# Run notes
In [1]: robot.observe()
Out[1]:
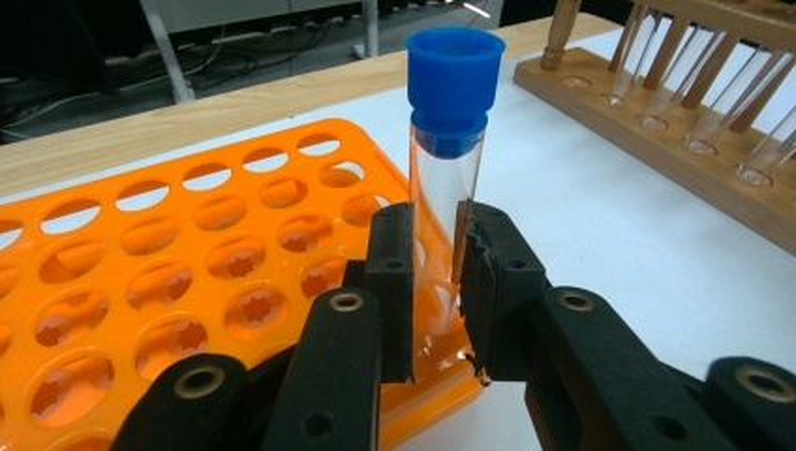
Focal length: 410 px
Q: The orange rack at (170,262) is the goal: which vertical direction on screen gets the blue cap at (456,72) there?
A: down
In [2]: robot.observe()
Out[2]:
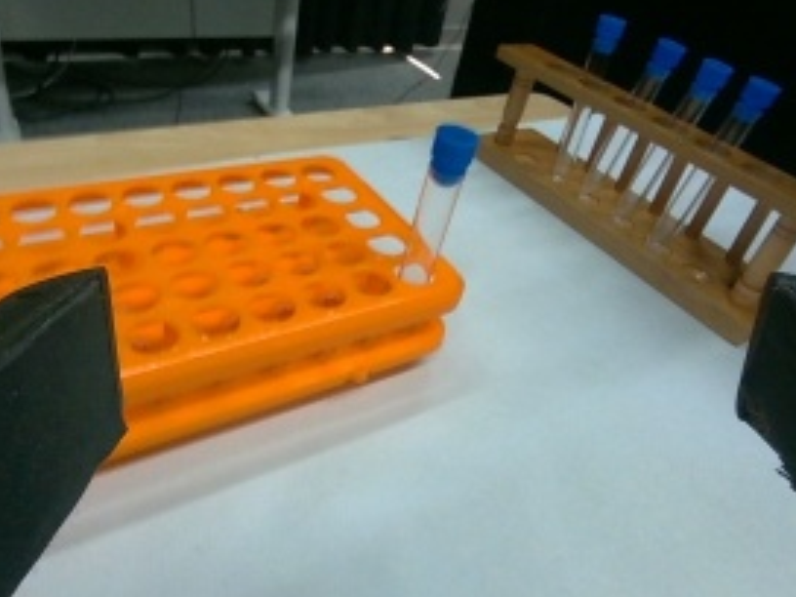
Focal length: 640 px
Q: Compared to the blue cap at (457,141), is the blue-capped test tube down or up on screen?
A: up
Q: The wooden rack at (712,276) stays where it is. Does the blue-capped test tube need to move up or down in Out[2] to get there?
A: down
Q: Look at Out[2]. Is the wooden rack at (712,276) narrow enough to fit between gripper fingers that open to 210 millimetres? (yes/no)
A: yes
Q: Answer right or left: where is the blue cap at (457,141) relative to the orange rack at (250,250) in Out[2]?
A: right
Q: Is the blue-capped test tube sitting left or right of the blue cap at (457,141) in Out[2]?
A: right
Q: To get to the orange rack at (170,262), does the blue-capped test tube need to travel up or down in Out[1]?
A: down
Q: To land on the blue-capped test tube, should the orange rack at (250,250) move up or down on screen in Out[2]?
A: up
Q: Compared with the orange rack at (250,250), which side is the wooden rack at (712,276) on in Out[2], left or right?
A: right
